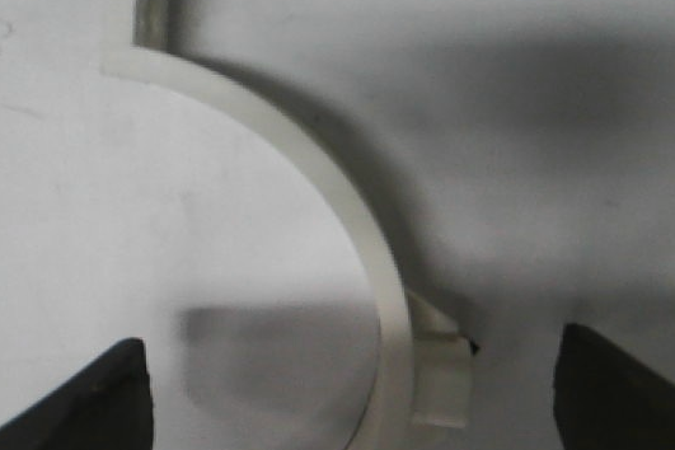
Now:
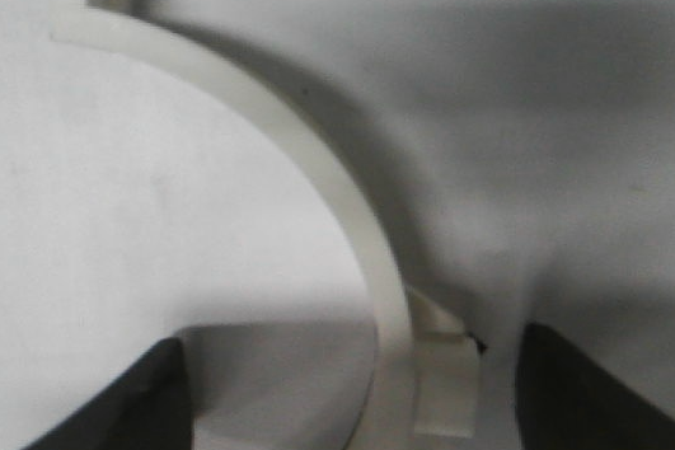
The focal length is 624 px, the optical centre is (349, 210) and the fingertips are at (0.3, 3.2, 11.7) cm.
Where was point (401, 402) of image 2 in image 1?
[402, 394]
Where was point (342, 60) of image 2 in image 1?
[350, 90]
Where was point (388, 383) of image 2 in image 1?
[390, 376]
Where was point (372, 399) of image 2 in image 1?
[376, 391]
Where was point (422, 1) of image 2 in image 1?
[423, 40]
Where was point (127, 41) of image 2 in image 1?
[163, 74]
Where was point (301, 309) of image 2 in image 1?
[310, 307]
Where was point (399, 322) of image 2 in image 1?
[400, 319]
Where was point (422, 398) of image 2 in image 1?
[421, 392]
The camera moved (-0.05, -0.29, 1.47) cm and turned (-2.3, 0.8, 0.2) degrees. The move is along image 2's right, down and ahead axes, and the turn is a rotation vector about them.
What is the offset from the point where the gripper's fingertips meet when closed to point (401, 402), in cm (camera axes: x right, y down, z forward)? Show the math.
Same point in image 1: (402, 394)
Lens distortion: small
Without the rotation = (402, 394) rotated by (2.3, -0.8, -0.2) degrees = (393, 367)
Parallax in y = 367 - 402 = -35 px
Pixels from centre = 367 - 210 = 157 px
Depth = (focal length × move down - pixels from centre × move ahead) / parallax = (624 × (-0.29) - 157 × 1.47) / (-35) = (-180.96 - 230.79) / (-35) = -411.75 / (-35) = 11.8 cm
Right of the camera = (x - centre x) × depth / focal length = (401 - 349) × 11.8 / 624 = 1.0 cm
Down from the camera = (y - centre y) × depth / focal length = (402 - 210) × 11.8 / 624 = 3.6 cm
From the fingertips = (right, down, depth) - fingertips = (1.0, 3.6, 11.8) - (0.3, 3.2, 11.7) = (0.7, 0.4, 0.1) cm
Would closing now pinch that exact spot? yes
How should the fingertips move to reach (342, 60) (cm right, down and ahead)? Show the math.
Same point in image 1: (350, 90)
Lens distortion: small
Without the rotation = (350, 90) rotated by (2.3, -0.8, -0.2) degrees = (341, 64)
Parallax in y = 64 - 60 = 4 px, too small to triangulate
Estimated depth ≈ 12.0 cm
Right of the camera = (x - centre x) × depth / focal length = (342 - 349) × 12.0 / 624 = -0.1 cm
Down from the camera = (y - centre y) × depth / focal length = (60 - 210) × 12.0 / 624 = -2.9 cm
From the fingertips = (right, down, depth) - fingertips = (-0.1, -2.9, 12.0) - (0.3, 3.2, 11.7) = (-0.4, -6.1, 0.3) cm
Would closing now pinch that exact spot? no
